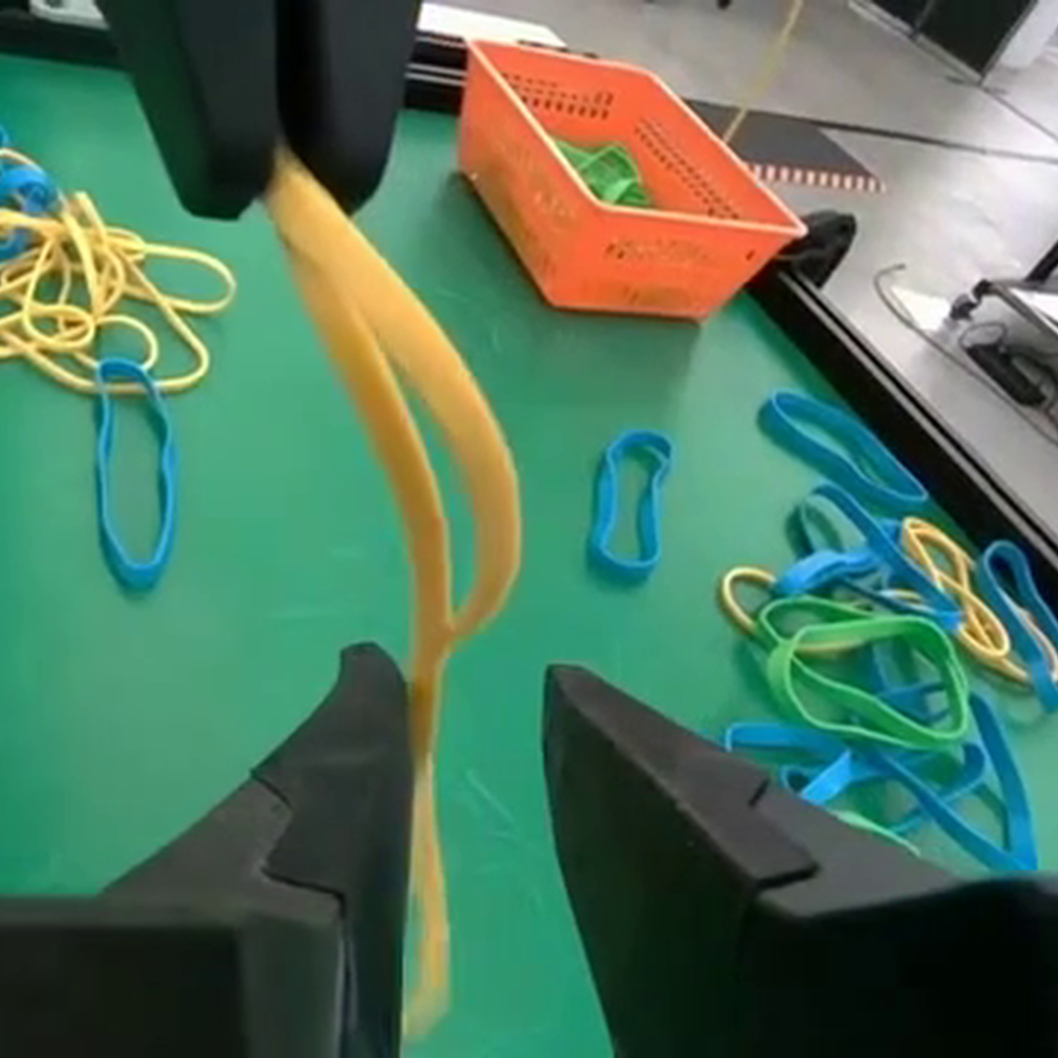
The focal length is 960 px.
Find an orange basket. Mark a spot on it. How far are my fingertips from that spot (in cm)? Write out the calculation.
Where the fingertips would meet: pixel (483, 697), depth ≈ 10.9 cm
Orange basket: pixel (656, 263), depth ≈ 39.6 cm
Ahead = object depth - fingertip depth = 39.6 - 10.9 = 28.7 cm
Right of the fingertips ≈ 10.0 cm
Down from the fingertips ≈ -13.1 cm
Total distance = √(ahead² + right² + down²) = √(28.7² + 10.0² + (-13.1)²) = 33.1 cm
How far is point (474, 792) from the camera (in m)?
0.237
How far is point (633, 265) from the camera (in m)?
0.395
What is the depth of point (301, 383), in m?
0.327
